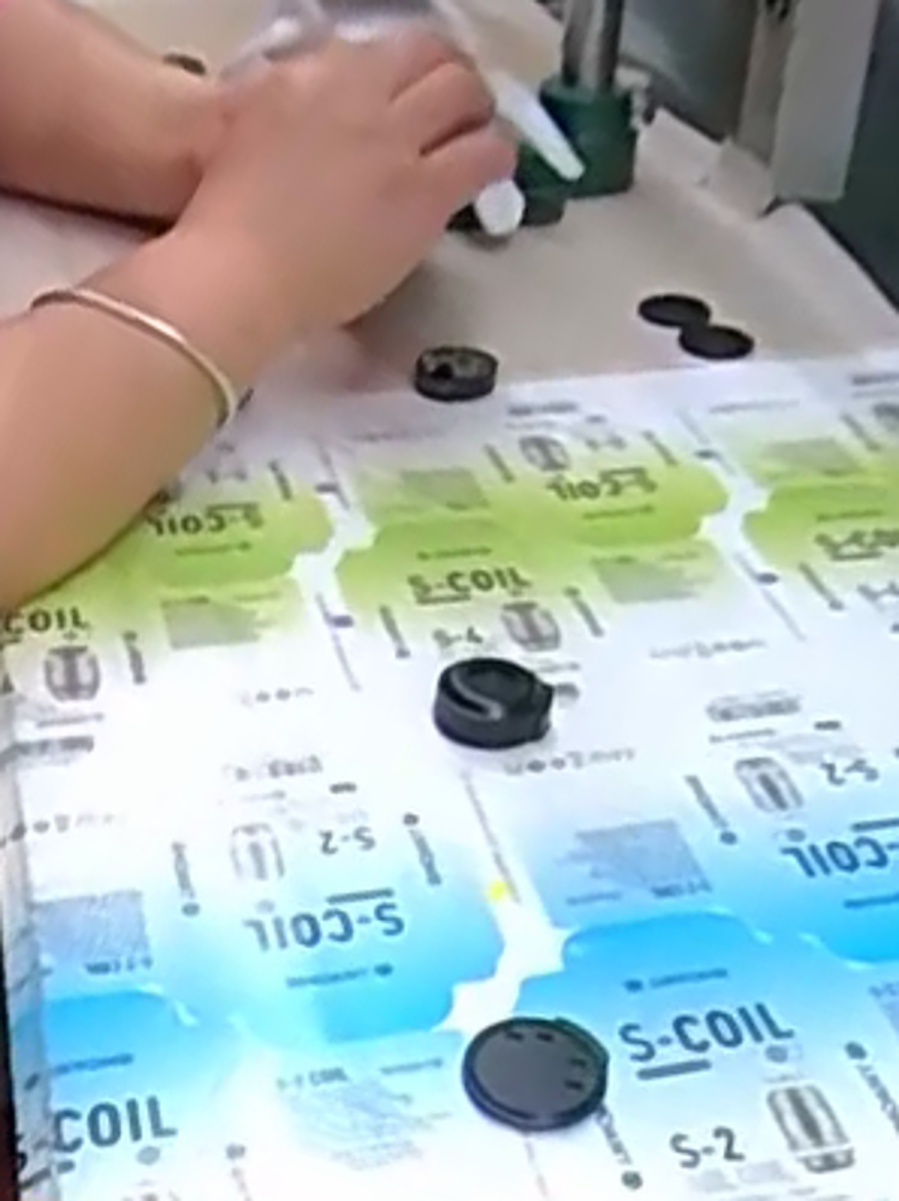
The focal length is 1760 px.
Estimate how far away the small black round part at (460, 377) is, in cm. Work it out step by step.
Opposite edges: (411, 373), (498, 373)
Physical size ≈ 3.2 cm
Size in pixels = 498 - 411 = 87 px
Distance from the camera = focal length × physical size / size in pixels = 1760 × 3.2 / 87 = 64.7 cm
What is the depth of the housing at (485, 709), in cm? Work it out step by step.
Opposite edges: (432, 701), (554, 701)
Physical size ≈ 3.2 cm
Size in pixels = 554 - 432 = 122 px
Distance from the camera = focal length × physical size / size in pixels = 1760 × 3.2 / 122 = 46.2 cm
